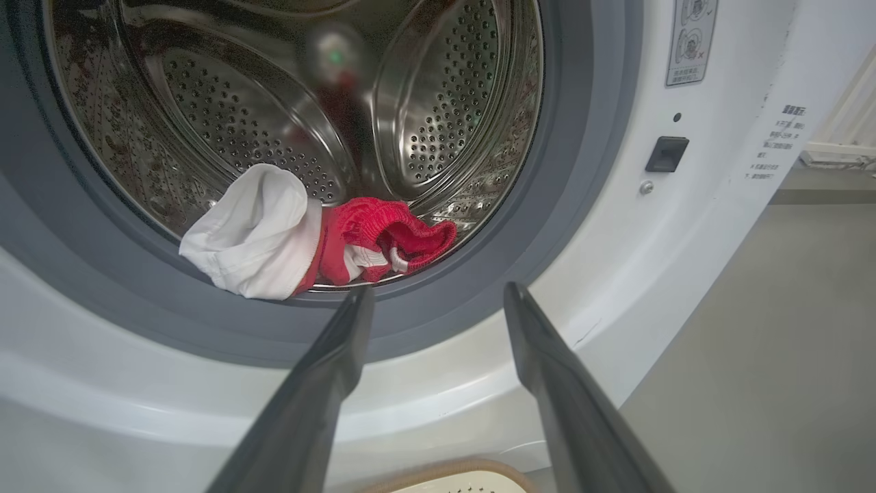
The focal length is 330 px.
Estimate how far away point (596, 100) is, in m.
0.165
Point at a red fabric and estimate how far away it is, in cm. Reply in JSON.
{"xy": [372, 223], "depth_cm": 25.3}
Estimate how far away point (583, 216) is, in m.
0.212
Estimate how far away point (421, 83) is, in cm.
44.4
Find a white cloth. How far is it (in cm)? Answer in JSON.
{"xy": [250, 242], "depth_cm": 24.4}
